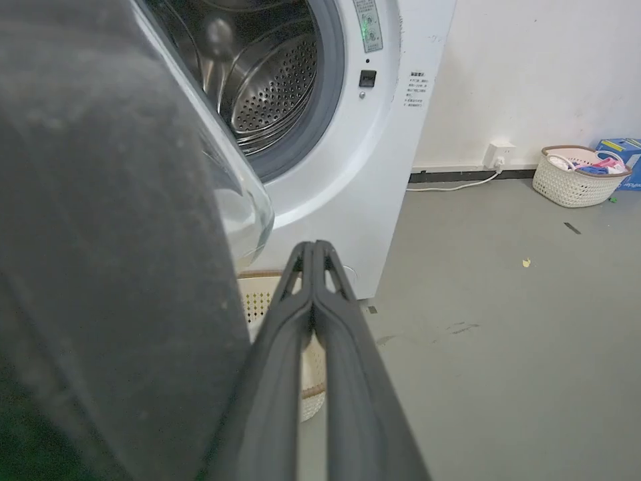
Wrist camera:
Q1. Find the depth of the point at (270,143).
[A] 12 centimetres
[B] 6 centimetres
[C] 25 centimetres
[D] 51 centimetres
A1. D

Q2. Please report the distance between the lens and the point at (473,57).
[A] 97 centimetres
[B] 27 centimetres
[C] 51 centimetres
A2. A

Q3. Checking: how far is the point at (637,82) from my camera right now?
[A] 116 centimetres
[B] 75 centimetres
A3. A

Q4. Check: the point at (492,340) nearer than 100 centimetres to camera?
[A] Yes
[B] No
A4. A

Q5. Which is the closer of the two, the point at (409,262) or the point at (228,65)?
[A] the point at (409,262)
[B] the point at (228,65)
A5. B

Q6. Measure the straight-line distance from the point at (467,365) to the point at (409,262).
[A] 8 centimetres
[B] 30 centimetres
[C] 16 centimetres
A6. B

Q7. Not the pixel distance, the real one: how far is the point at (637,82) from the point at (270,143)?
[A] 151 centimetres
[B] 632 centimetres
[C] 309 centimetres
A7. A

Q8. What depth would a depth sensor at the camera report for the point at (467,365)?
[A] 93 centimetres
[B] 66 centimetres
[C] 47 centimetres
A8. B

